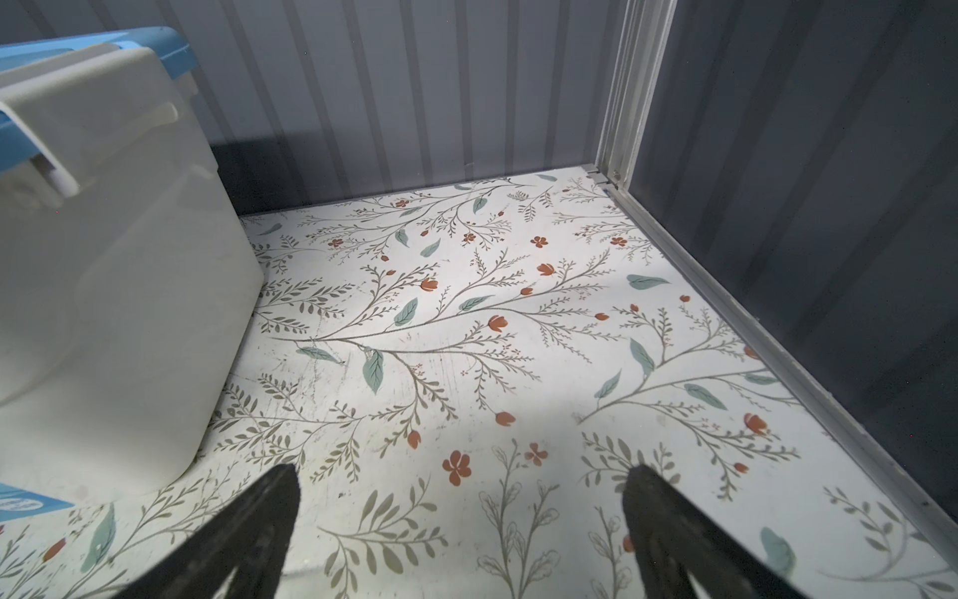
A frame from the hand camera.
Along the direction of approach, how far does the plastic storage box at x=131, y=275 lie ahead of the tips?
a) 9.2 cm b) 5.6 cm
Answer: a)
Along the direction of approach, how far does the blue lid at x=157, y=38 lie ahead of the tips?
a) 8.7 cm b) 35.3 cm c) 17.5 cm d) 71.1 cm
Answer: c)
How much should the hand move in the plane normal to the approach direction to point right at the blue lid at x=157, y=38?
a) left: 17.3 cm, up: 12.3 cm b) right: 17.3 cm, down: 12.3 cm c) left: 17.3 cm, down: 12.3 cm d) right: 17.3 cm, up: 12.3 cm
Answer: a)
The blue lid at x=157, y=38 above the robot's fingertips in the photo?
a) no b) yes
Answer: b)
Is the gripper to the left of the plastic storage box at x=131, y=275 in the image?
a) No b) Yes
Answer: a)
